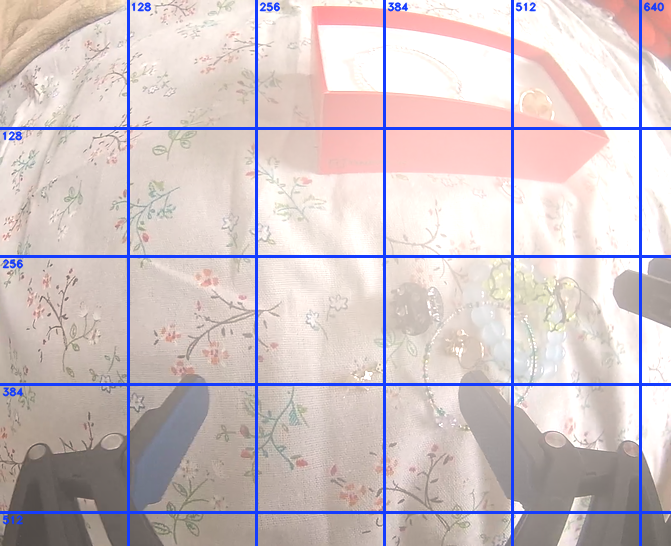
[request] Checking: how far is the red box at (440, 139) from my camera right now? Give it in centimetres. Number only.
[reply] 13.5
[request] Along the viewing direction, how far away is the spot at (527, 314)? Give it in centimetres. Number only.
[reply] 14.5
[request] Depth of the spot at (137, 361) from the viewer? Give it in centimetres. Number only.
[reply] 12.2
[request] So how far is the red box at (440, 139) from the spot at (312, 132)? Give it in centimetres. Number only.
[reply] 7.5
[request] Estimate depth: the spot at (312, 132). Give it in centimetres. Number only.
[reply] 16.7
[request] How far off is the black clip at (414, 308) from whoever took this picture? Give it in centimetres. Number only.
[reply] 13.5
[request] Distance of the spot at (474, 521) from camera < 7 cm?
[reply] nope
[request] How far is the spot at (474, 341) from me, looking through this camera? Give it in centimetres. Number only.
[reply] 13.8
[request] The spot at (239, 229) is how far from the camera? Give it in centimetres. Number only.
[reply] 14.0
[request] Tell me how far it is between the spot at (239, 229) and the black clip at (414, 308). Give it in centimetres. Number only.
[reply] 9.0
